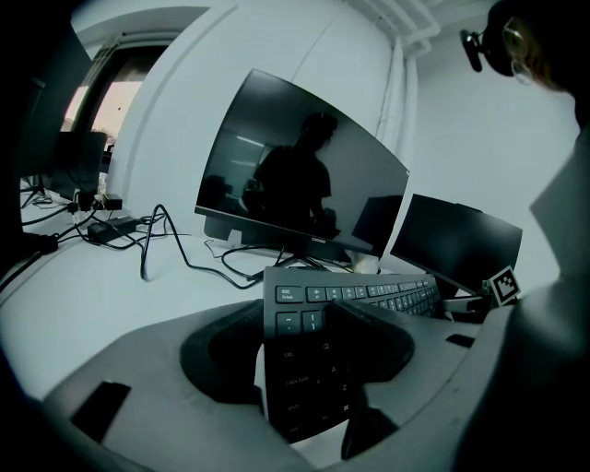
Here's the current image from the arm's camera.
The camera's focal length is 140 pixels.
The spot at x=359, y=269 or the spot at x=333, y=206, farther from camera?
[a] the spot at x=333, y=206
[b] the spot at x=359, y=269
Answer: b
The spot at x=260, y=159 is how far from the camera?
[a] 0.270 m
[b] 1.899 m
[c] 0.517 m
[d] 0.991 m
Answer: a
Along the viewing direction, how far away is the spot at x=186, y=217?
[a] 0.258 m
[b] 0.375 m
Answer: b
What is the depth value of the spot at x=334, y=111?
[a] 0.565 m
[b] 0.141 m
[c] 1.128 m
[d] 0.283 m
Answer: d
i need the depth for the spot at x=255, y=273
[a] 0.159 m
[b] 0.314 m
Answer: b
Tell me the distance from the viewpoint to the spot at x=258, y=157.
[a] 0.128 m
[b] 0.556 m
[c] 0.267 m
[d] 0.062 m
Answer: c
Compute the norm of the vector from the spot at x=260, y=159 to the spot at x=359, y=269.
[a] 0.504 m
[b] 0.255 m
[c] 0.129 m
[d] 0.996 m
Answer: a
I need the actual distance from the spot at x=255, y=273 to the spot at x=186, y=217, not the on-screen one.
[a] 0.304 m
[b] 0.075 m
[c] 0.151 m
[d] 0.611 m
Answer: a
